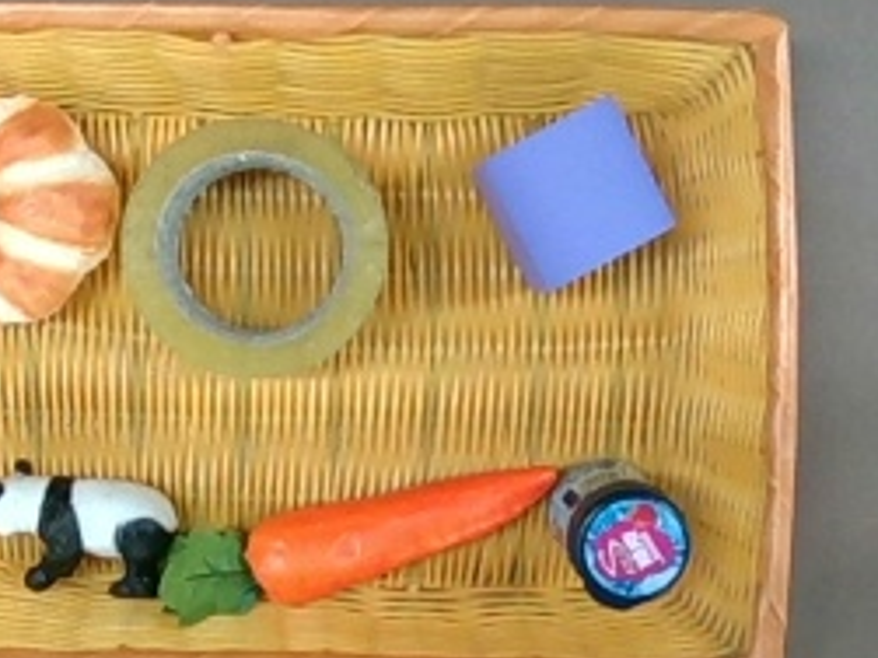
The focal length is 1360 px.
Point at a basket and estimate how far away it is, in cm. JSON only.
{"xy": [655, 365], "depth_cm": 62.2}
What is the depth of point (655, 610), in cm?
61.0
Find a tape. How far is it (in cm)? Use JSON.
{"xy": [215, 155], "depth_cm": 57.2}
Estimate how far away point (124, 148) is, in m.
0.620
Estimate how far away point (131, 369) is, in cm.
63.1
